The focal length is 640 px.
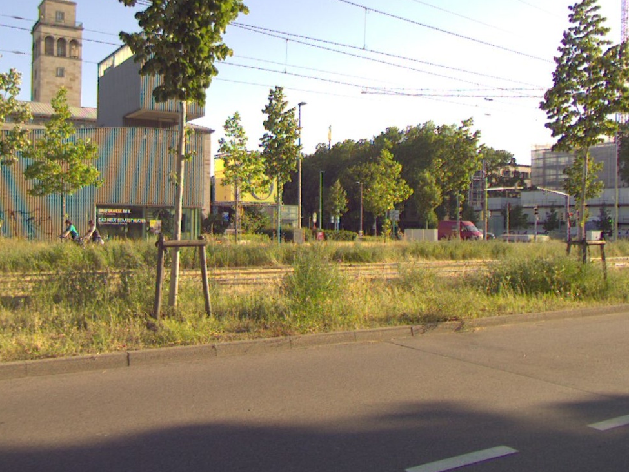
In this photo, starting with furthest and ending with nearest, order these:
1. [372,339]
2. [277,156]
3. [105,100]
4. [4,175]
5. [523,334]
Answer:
[105,100]
[4,175]
[277,156]
[523,334]
[372,339]

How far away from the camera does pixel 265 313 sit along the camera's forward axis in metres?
8.41

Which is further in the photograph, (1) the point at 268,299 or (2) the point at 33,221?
(2) the point at 33,221

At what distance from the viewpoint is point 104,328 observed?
689cm

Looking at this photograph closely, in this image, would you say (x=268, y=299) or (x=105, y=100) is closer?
(x=268, y=299)

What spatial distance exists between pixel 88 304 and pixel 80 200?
105ft

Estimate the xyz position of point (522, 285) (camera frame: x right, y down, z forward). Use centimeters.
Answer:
(391, 91, 1309)

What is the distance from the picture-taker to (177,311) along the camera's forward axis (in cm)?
800

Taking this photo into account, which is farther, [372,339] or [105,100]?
[105,100]

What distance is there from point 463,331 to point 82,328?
195 inches

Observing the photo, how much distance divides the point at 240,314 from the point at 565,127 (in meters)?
9.55

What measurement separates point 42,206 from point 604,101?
31175mm

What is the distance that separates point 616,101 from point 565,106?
3.08ft

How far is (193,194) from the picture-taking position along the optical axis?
42.1 m

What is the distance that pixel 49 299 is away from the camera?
8.97m

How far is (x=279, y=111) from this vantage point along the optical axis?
2294 cm

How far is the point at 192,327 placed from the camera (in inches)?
275

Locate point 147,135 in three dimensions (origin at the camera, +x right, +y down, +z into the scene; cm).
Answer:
(-1085, -629, 4004)

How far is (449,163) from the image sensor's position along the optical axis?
29.4m

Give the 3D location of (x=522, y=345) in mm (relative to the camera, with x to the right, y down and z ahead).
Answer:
(2403, 1239, 8072)

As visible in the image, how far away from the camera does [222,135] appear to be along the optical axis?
3870 cm

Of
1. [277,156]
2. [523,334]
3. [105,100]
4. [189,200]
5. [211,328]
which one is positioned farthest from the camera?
[105,100]

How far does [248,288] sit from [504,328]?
416cm
